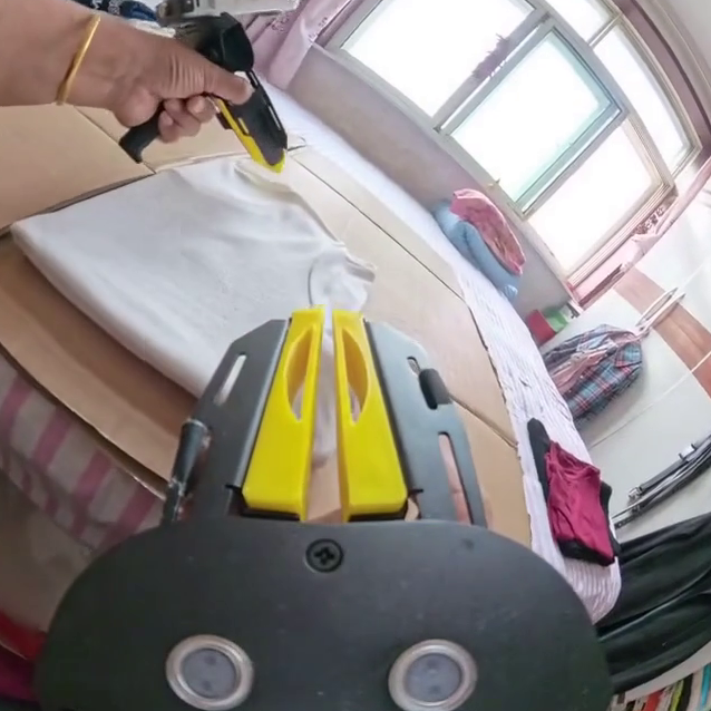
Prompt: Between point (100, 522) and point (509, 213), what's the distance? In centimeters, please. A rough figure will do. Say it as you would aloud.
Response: three hundred three centimetres

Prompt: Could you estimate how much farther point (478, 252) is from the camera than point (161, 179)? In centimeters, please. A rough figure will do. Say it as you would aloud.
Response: one hundred sixty-six centimetres

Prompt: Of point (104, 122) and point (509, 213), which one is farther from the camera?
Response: point (509, 213)

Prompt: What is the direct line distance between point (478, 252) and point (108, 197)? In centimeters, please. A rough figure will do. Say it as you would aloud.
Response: two hundred ten centimetres

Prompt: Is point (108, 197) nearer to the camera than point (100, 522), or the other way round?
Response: point (100, 522)

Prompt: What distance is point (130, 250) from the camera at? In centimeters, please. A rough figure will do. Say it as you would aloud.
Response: twenty-two centimetres

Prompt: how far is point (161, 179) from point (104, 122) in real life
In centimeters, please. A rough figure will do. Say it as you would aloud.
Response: twenty centimetres

